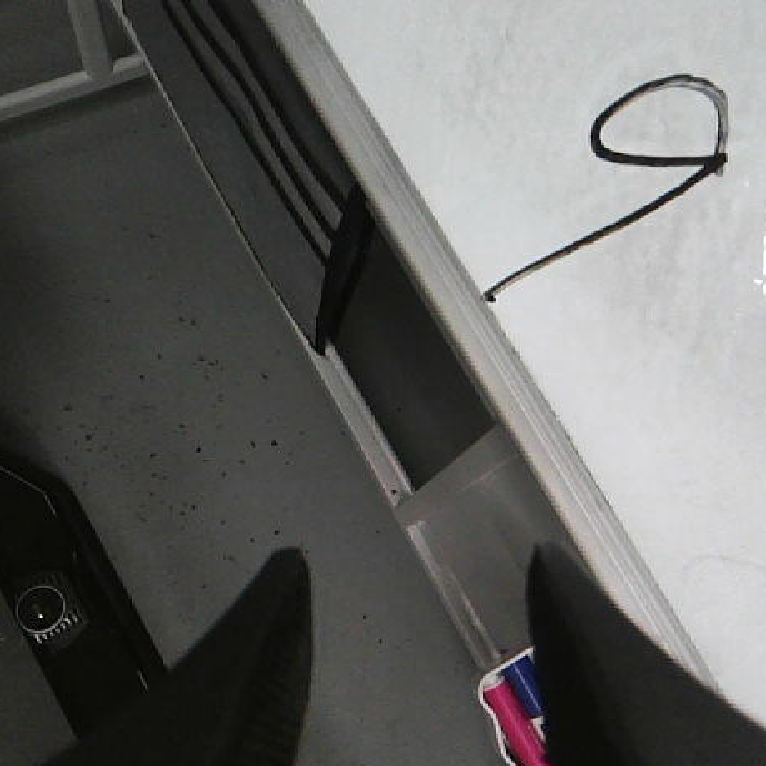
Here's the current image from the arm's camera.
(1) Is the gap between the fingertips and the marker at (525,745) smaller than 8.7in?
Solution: No.
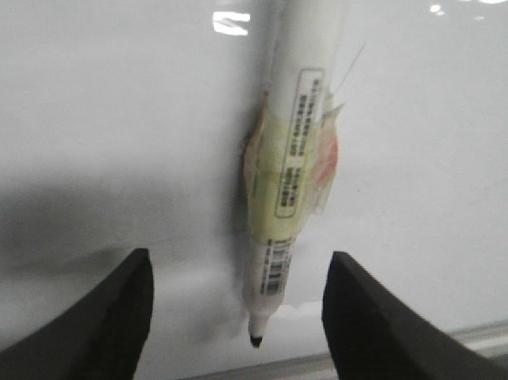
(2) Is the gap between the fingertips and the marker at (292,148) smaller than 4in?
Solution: Yes.
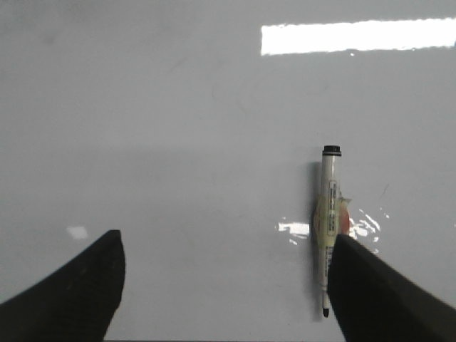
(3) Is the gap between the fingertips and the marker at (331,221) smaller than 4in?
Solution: No.
